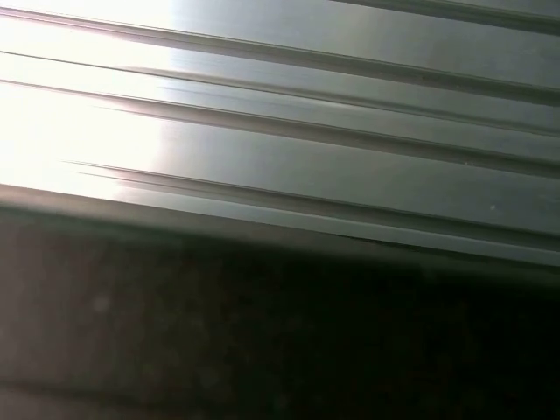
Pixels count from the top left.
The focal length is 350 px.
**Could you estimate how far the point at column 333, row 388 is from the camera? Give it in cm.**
Around 12.8 cm.

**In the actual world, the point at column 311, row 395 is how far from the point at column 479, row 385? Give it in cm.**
Close to 6.4 cm.

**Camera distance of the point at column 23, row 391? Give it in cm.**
Roughly 16.7 cm.

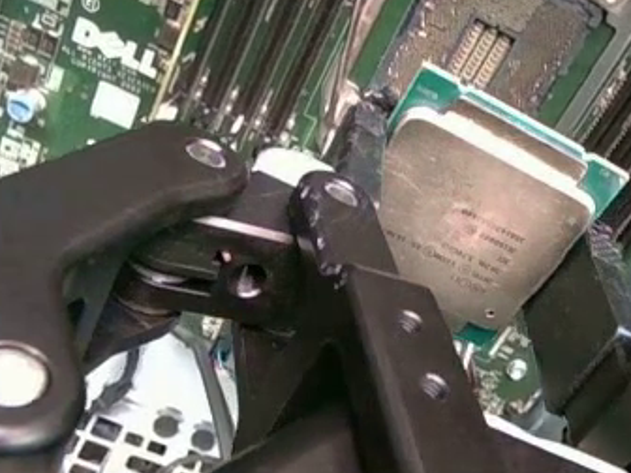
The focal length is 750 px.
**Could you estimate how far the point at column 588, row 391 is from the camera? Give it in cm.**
Around 12.1 cm.

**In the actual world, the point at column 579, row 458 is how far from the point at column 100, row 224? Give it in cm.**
Close to 6.4 cm.

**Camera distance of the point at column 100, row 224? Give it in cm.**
Roughly 8.7 cm.

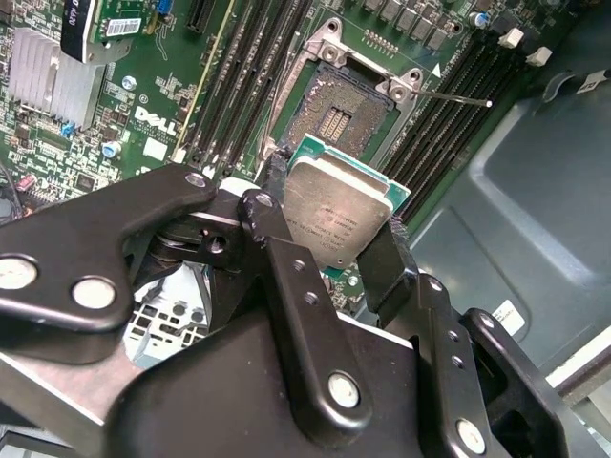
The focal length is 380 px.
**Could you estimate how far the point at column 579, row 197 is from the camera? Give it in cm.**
Around 16.7 cm.

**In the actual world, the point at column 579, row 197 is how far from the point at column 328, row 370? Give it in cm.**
Close to 16.2 cm.

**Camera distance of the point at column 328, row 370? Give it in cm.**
Roughly 6.4 cm.

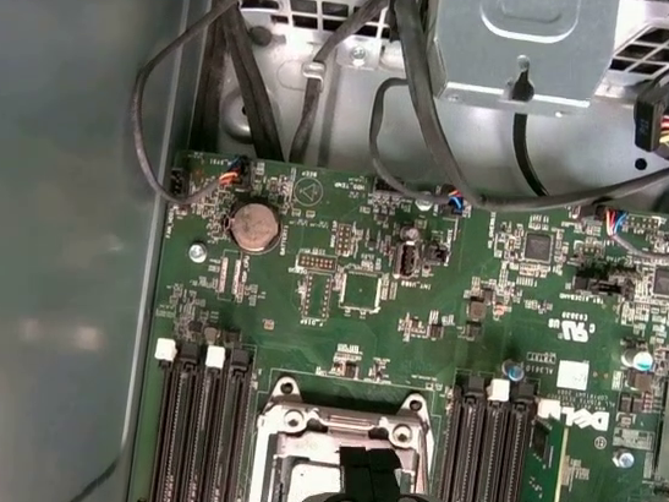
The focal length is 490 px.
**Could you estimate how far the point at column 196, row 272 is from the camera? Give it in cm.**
Around 21.0 cm.

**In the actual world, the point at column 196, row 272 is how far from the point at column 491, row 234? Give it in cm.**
Close to 12.9 cm.

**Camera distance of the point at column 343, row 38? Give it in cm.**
Roughly 21.5 cm.

